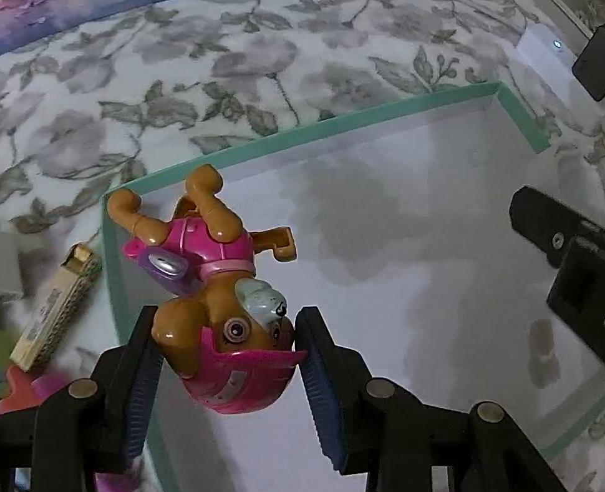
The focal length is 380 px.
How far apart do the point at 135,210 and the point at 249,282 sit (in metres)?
0.05

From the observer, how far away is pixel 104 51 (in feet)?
0.90

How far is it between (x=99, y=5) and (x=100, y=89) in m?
0.12

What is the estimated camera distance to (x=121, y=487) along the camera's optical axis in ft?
0.51

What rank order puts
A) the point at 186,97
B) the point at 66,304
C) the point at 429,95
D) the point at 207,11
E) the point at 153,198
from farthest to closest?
1. the point at 207,11
2. the point at 186,97
3. the point at 429,95
4. the point at 153,198
5. the point at 66,304

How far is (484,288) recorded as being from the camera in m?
0.22

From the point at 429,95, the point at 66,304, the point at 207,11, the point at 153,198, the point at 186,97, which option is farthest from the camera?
the point at 207,11

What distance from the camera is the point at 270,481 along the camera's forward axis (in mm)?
171

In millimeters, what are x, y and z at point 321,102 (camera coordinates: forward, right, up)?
(262, 16, 102)

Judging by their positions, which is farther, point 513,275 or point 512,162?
point 512,162

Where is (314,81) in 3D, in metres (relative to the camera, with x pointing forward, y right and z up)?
(0.269, 0.012, 0.122)

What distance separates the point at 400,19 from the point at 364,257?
0.24m

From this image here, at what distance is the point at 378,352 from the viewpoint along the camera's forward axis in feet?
0.66

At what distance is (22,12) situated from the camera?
250 millimetres

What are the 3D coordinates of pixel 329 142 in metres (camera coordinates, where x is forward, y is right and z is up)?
(0.234, 0.018, 0.064)

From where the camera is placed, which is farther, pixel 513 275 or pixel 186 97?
pixel 186 97

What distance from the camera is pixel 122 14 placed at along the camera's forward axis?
0.972ft

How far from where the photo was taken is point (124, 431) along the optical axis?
66mm

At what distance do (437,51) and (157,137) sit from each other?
0.817 ft

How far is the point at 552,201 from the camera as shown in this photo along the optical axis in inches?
4.76

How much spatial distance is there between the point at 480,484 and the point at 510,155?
0.857 feet

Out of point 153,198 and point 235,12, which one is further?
point 235,12

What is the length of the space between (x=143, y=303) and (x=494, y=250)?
0.22 metres
